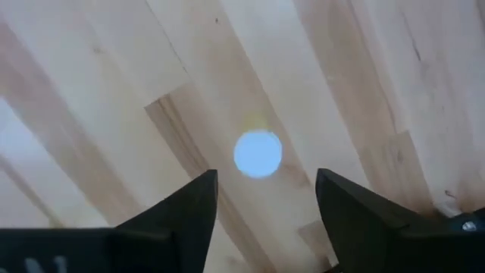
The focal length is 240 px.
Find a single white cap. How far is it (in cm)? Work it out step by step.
Location: (258, 154)
Endpoints: (233, 153), (282, 153)
Apparent span = 282 - 233 = 49 px
Physical span ≈ 2.6 cm
Distance from the camera = focal length * physical span / apparent span = 240 * 2.6 / 49 = 12.7 cm
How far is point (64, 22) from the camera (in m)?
0.17
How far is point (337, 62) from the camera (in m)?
0.18
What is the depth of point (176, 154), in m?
0.20
